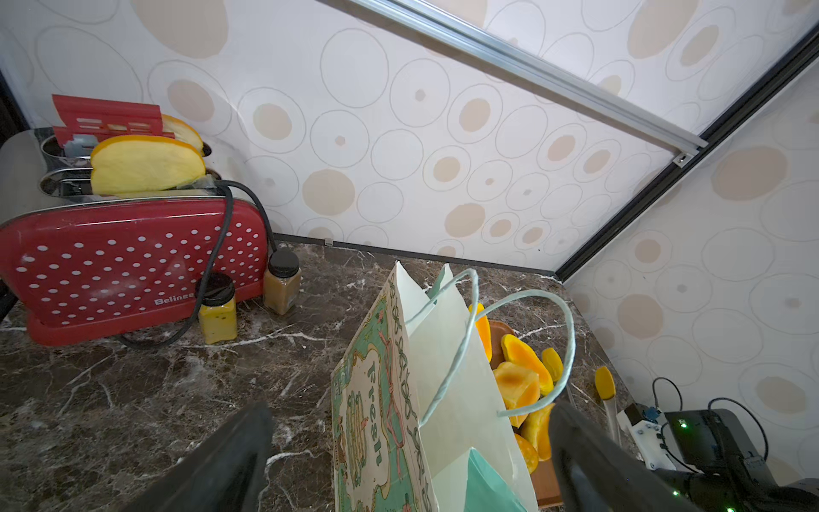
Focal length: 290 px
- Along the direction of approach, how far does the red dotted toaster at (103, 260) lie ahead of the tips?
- 8.3in.
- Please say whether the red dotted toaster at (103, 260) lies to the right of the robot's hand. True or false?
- False
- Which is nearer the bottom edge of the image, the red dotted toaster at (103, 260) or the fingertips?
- The fingertips.
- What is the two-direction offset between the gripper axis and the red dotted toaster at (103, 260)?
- Left by 12.8in, down by 2.2in.
